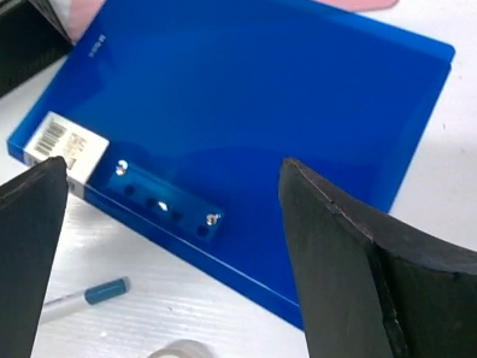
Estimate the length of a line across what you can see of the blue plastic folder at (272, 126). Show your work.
True size ~ 30.9 cm
Opposite edges: (94, 21), (393, 198)
Size in pixels = sqrt((393 - 94)**2 + (198 - 21)**2) = 347 px
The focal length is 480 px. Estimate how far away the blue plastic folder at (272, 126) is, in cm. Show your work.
Depth = focal length * true size / size in pixels = 480 * 30.9 / 347 = 42.7 cm
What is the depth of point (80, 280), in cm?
38.3
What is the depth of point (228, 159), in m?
0.383
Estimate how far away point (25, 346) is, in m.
0.113
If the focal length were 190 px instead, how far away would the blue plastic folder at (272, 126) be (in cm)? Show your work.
Depth = focal length * true size / size in pixels = 190 * 30.9 / 347 = 16.9 cm
